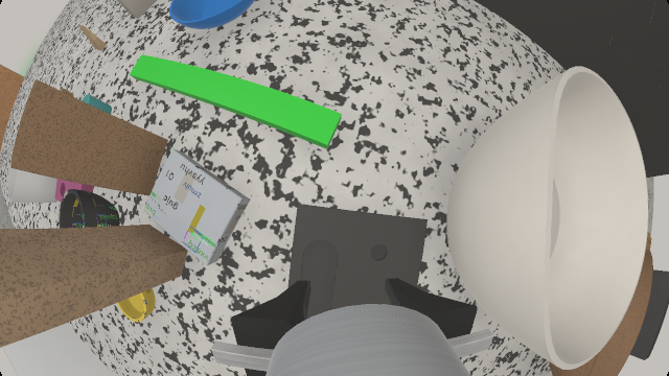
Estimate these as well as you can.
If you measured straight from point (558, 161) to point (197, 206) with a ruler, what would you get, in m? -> around 0.37 m
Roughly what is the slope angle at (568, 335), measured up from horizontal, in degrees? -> around 88 degrees
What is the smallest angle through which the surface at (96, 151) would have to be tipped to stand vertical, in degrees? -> around 11 degrees
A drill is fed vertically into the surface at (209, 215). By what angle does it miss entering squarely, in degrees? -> around 0 degrees
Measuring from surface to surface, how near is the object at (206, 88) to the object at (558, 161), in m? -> around 0.11 m
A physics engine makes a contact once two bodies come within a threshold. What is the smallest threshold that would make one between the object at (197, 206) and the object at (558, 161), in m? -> around 0.16 m
